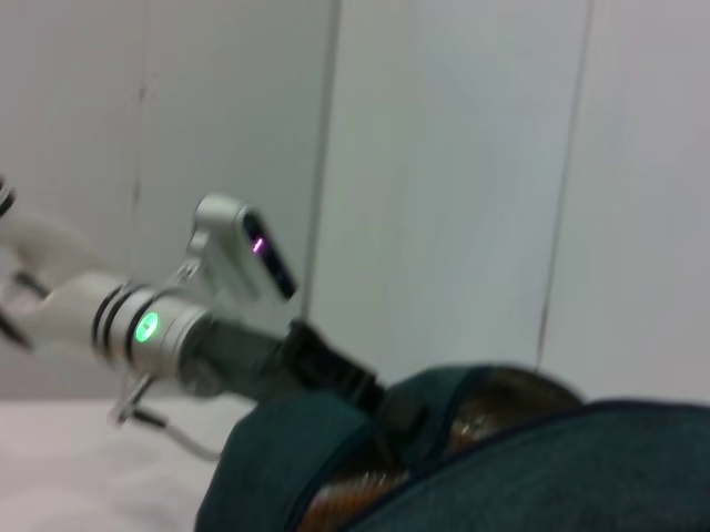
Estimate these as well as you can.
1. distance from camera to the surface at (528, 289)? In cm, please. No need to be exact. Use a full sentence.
The distance from the camera to the surface at (528, 289) comes out to 72 centimeters.
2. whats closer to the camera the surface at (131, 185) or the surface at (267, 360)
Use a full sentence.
Measured from the camera, the closer of the surface at (131, 185) and the surface at (267, 360) is the surface at (267, 360).
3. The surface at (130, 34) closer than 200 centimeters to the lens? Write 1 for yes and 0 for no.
1
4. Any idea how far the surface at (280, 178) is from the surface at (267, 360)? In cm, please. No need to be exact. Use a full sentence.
Measured point to point, the surface at (280, 178) and the surface at (267, 360) are 119 centimeters apart.
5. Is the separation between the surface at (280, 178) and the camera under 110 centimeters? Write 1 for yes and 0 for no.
0
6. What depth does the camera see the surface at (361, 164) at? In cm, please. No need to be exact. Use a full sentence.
The distance from the camera to the surface at (361, 164) comes out to 120 centimeters.
